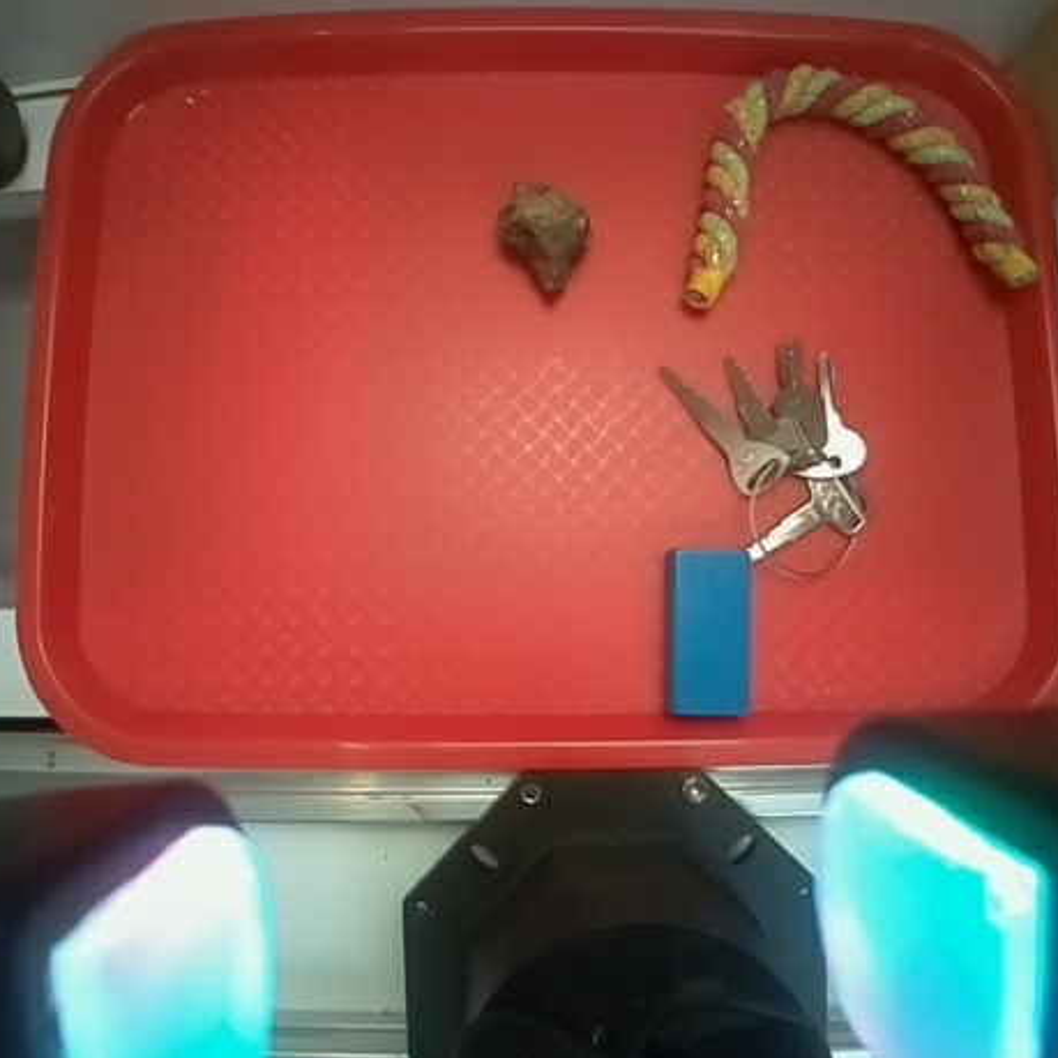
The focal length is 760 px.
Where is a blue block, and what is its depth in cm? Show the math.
Position in the image: (708, 630)
Endpoints: (709, 549), (709, 718)
Apparent span = 718 − 549 = 169 px
Actual span ≈ 6.2 cm
Depth = focal length × actual span ÷ apparent span = 760 × 6.2 ÷ 169 = 27.9 cm
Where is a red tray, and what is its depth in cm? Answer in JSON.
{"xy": [314, 459], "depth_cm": 29.8}
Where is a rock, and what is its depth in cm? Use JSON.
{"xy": [545, 236], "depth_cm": 27.5}
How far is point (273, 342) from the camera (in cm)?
30.1
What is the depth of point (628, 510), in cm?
29.6
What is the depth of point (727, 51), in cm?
29.9
